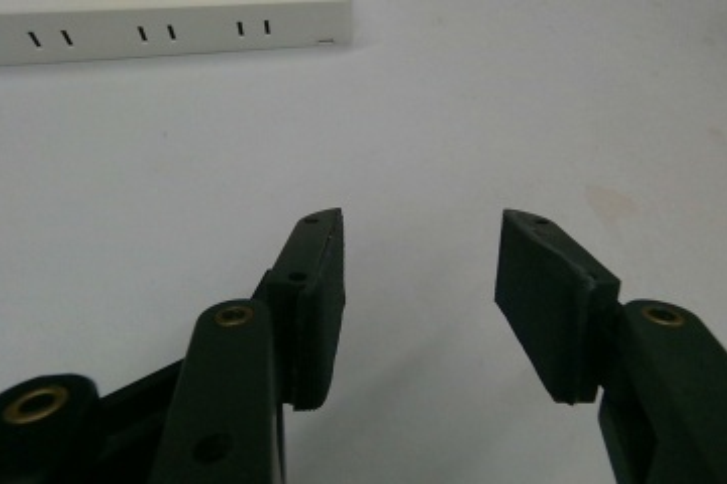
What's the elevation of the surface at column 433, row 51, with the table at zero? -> Its height is 0.0cm.
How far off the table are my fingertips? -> I'd estimate 4.6cm.
